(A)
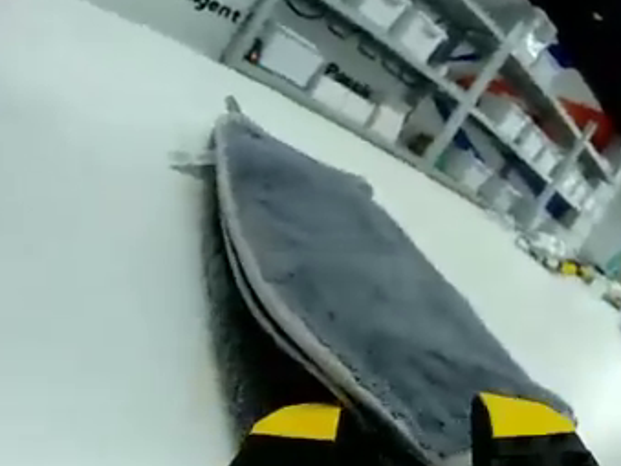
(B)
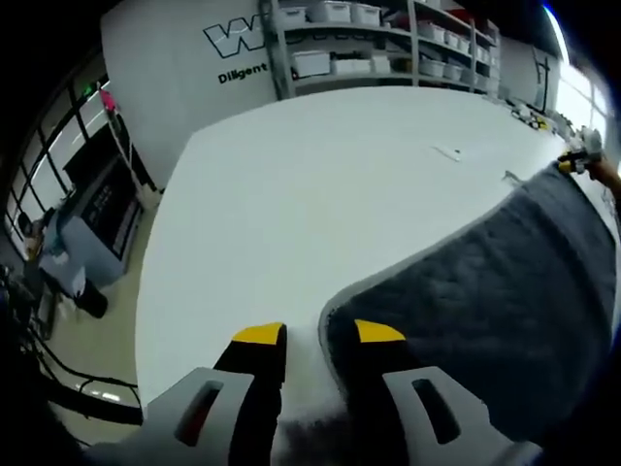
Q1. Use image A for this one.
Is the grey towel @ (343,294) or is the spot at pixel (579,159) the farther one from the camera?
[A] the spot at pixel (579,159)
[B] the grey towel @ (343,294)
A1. A

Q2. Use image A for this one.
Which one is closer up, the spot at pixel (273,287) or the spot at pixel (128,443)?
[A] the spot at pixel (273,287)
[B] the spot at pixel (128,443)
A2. B

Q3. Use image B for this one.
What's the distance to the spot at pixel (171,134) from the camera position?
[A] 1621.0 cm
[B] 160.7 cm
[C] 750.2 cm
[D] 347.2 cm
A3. B

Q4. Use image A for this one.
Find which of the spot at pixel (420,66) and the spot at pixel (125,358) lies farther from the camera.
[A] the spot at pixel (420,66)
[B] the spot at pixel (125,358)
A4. A

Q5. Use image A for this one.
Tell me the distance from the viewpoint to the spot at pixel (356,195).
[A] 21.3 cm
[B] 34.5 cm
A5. B

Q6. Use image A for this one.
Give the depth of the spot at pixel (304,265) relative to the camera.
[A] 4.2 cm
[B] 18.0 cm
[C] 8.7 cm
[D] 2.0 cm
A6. B

